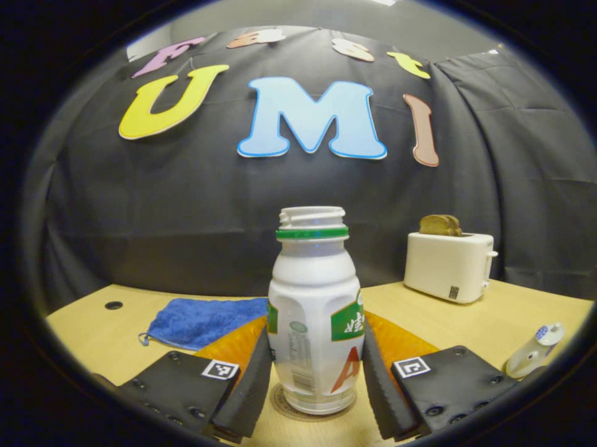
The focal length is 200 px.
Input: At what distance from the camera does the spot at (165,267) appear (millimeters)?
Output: Roughly 441 mm.
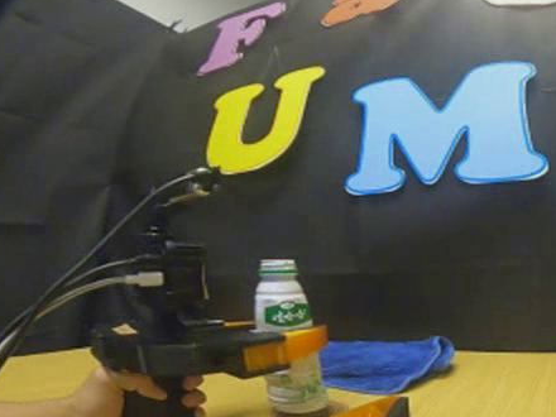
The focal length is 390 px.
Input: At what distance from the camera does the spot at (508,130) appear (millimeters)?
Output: Roughly 546 mm.
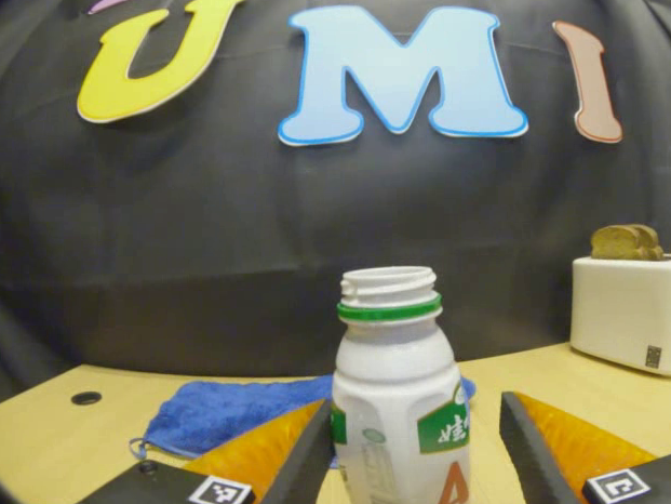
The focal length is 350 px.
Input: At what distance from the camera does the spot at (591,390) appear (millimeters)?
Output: Roughly 316 mm.
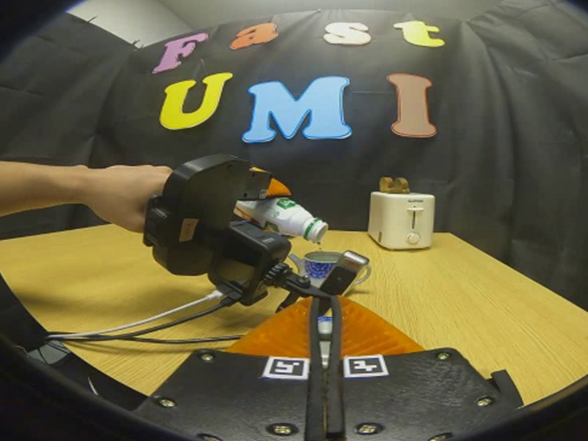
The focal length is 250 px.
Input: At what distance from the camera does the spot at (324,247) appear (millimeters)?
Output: Roughly 613 mm.
